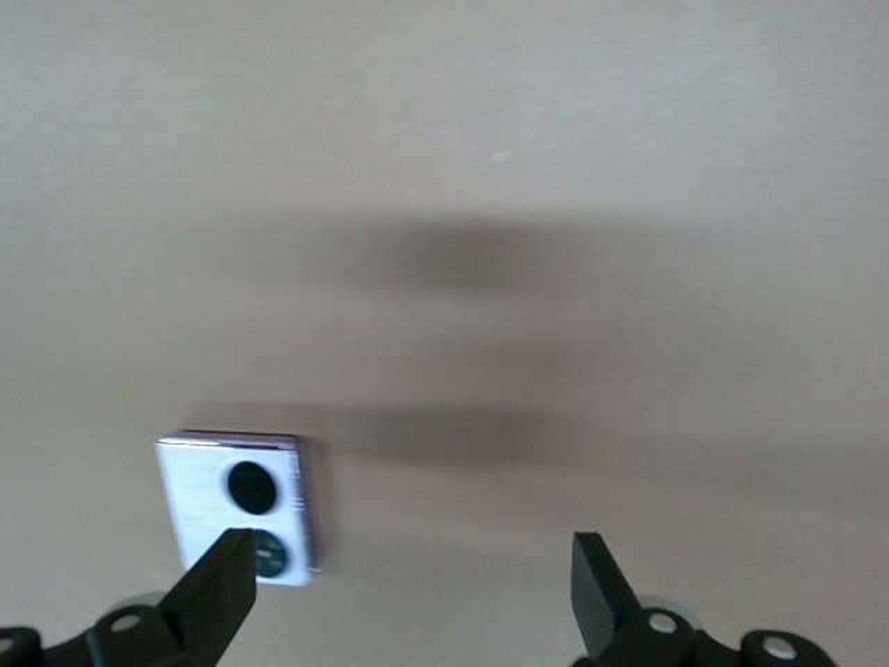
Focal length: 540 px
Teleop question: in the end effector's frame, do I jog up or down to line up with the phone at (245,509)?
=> Down
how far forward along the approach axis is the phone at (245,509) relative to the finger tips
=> 11 cm
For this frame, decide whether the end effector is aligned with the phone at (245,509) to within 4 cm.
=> No
